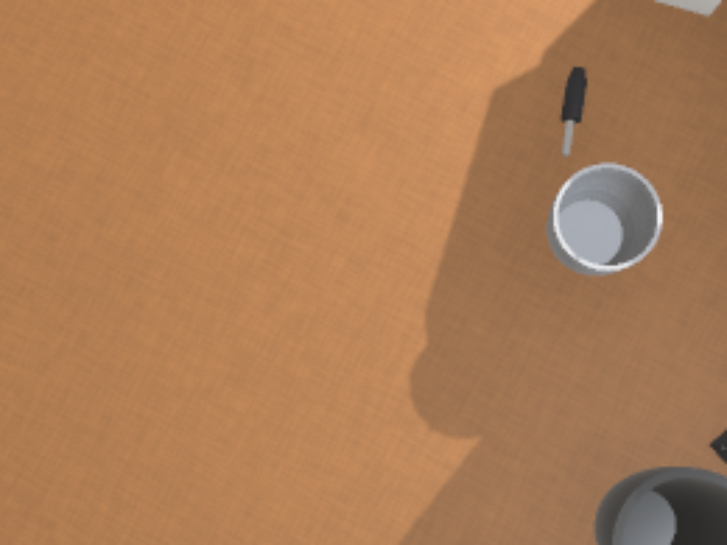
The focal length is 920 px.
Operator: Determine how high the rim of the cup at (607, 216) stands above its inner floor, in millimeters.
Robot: 39 millimetres
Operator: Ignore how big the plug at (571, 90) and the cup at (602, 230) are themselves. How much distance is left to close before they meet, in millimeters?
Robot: 21 millimetres
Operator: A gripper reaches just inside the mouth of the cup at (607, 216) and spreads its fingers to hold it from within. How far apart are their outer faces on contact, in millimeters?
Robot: 44 millimetres
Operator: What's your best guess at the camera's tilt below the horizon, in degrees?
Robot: 81°
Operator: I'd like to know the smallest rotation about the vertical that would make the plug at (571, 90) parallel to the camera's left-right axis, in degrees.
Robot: 81°
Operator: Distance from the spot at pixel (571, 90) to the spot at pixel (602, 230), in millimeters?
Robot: 70 millimetres
